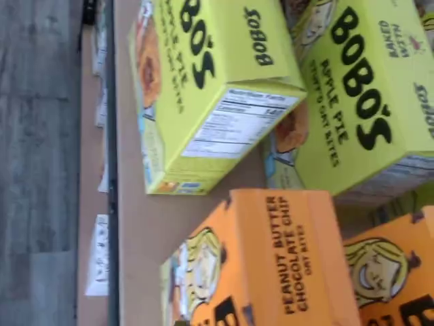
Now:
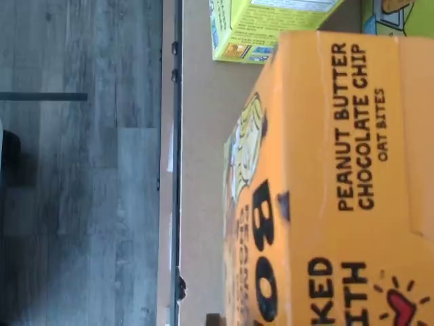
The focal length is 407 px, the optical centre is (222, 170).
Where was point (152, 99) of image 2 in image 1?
[68, 222]
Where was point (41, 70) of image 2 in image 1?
out of view
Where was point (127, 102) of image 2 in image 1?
[42, 226]
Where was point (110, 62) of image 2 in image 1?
[24, 187]
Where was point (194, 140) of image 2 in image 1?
[134, 265]
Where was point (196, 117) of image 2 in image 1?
[135, 244]
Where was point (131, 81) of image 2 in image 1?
[47, 205]
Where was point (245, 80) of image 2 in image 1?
[175, 209]
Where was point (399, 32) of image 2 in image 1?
[291, 168]
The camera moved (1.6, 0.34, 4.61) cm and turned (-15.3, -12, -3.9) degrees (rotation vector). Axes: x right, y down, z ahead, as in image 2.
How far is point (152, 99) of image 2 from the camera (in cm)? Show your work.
Same point in image 1: (68, 222)
Lens distortion: small
With the camera's turn undone = (68, 222) rotated by (15.3, 12, 3.9) degrees = (160, 105)
Parallax in x = 160 - 152 = 8 px, too small to triangulate
Depth by eye ≈ 100.5 cm
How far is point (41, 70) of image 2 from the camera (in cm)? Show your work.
Same point in image 1: out of view, so can't triangulate
Depth by eye ≈ 97.6 cm
